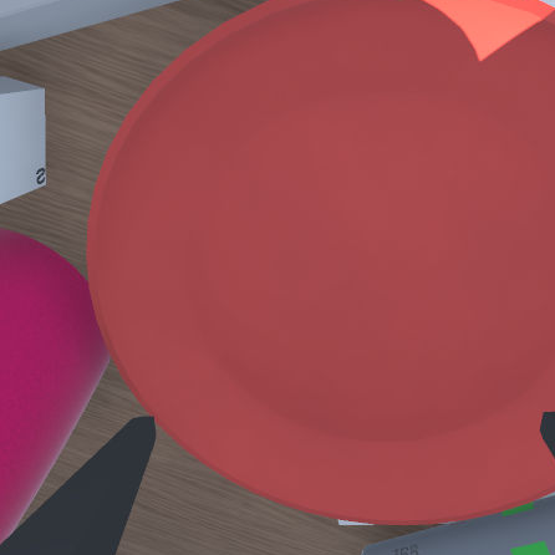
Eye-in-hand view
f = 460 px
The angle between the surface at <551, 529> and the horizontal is 81°.
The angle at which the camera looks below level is 61°.
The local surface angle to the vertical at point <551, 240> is 90°.
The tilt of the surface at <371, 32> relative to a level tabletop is 35°.
